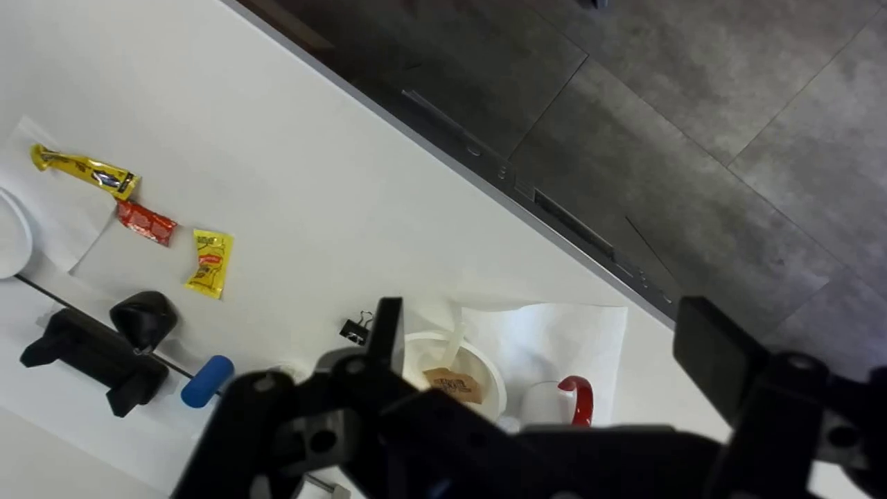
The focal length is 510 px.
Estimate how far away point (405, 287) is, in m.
0.541
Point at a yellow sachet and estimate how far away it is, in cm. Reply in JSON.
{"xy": [211, 264], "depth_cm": 54.9}
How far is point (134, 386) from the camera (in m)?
0.556
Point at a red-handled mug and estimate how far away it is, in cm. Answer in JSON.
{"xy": [581, 403], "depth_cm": 47.6}
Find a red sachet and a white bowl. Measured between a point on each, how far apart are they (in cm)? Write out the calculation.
Red sachet: pixel (147, 222), depth ≈ 52.6 cm
White bowl: pixel (497, 378), depth ≈ 50.7 cm
Difference in the image plane ≈ 39.3 cm
Depth difference = 52.6 − 50.7 = 1.9 cm
Straight-line distance = √(difference in the image plane² + depth difference²) = √(39.3² + 1.9²) = 39.3 cm
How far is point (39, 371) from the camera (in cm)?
60.9
